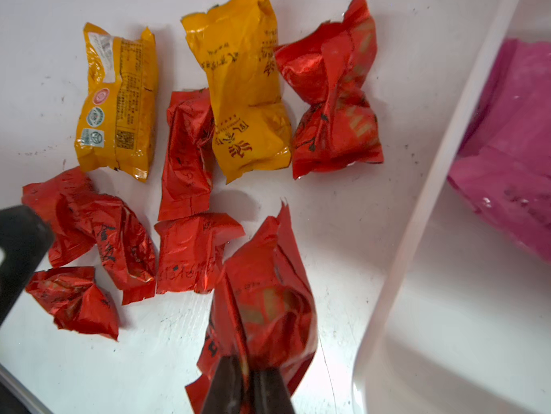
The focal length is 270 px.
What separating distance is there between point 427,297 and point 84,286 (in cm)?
25.7

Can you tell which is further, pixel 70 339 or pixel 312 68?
pixel 70 339

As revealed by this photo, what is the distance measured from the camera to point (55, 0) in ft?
0.902

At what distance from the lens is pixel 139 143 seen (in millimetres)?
209

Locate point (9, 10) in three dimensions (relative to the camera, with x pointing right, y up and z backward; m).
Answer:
(-0.309, 0.213, -0.297)

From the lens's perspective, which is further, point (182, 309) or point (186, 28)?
point (182, 309)

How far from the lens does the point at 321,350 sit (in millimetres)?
186

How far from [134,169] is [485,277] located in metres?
0.255

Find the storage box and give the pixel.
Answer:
(419,236)

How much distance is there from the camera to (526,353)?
0.157m

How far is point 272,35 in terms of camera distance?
6.47 inches

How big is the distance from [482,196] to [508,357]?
0.100 m

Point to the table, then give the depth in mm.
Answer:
[5,82], 293 mm

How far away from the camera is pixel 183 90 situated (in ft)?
0.745

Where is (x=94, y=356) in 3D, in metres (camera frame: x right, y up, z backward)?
(-0.173, -0.133, -0.239)

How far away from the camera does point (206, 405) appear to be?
67mm

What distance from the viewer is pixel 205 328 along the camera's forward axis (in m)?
0.209

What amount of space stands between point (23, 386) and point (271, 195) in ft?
1.105

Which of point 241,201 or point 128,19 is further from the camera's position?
point 128,19
